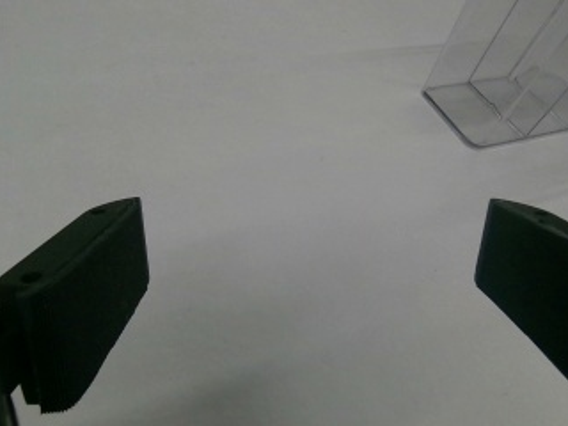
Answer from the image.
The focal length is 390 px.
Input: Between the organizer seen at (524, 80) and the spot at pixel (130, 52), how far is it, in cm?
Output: around 22.4 cm
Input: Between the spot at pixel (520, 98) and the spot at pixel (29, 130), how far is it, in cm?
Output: around 25.8 cm
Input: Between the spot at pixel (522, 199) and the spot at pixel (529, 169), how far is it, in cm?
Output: around 2.7 cm
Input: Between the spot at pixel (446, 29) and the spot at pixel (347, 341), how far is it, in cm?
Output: around 27.5 cm
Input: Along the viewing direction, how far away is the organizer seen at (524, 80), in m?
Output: around 0.201 m
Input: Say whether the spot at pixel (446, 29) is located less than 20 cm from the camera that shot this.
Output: no
